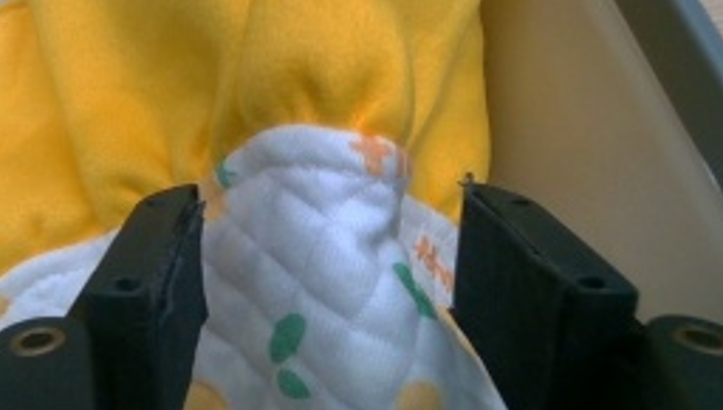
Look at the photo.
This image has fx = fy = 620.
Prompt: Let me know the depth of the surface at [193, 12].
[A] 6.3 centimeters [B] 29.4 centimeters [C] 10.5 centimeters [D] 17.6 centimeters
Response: C

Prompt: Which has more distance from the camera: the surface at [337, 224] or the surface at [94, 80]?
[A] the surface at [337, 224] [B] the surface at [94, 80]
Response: B

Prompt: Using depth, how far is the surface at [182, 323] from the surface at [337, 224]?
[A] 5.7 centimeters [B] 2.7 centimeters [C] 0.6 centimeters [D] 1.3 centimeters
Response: B

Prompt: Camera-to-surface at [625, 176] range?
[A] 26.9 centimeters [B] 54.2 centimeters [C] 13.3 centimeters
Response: C

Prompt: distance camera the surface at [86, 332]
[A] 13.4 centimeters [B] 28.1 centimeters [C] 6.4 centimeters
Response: C

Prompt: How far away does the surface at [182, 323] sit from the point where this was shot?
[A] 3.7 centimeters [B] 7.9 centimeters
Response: B

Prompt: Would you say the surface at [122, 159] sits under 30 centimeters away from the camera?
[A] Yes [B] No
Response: A

